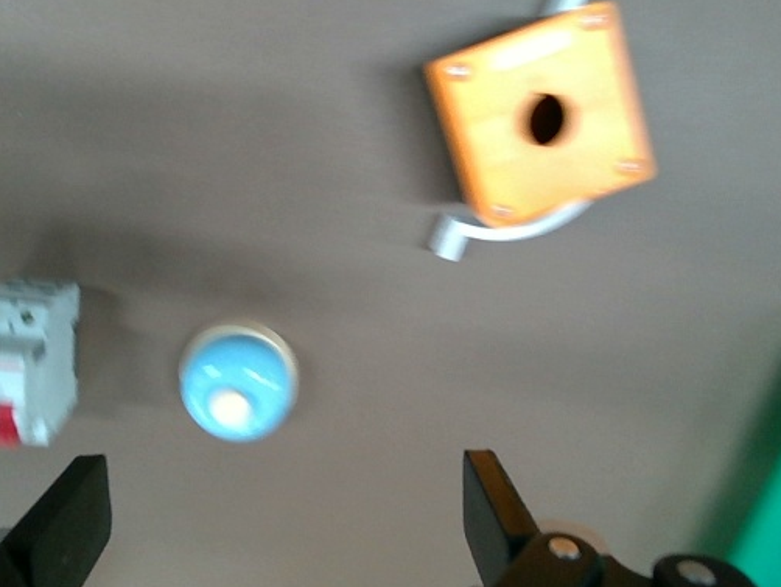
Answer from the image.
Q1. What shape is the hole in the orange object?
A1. Round

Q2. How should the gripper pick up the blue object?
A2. Close the fingers gently around opposite sides of its rim, since the domed top looks smooth and could slip.

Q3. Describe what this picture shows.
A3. A robot gripper's dark fingers reach over a plain grey-brown surface holding a few separate items, including an orange block with a hole, a shiny blue dome and a pale grey device with a red part, with something green at the right edge.

Q4. Determine whether the blue dome at (238, 383) is narrower than 3.1 centimetres.
A4. no

